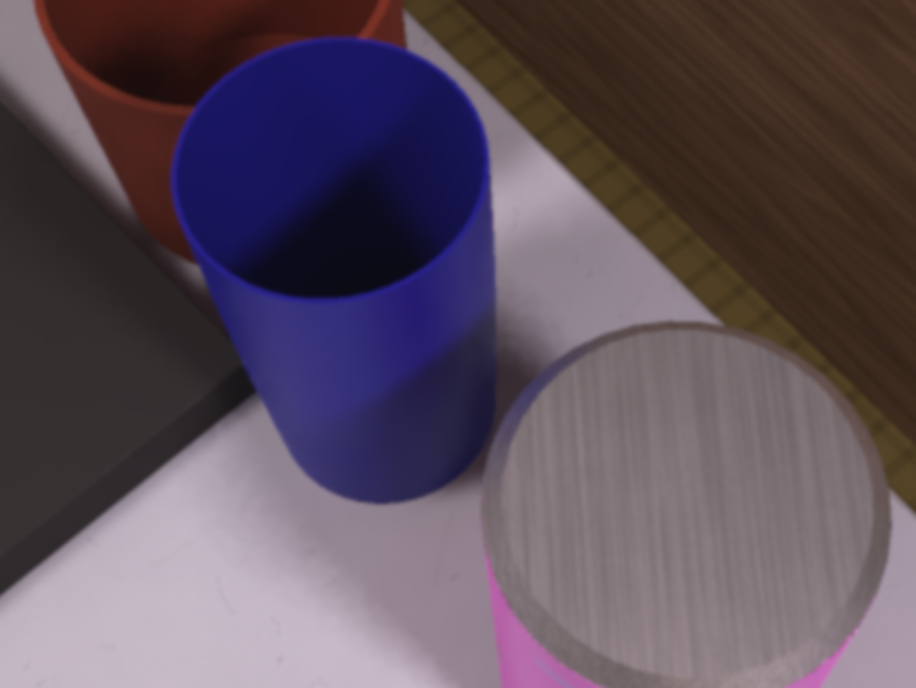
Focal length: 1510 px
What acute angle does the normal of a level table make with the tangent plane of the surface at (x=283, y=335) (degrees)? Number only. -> 0
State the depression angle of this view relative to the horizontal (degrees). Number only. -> 63
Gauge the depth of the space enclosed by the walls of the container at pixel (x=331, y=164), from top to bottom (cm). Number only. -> 10.7
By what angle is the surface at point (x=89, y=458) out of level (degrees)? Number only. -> 0
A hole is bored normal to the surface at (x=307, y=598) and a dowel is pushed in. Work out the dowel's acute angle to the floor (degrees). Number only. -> 90
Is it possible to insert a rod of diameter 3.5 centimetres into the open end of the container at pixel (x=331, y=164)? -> yes
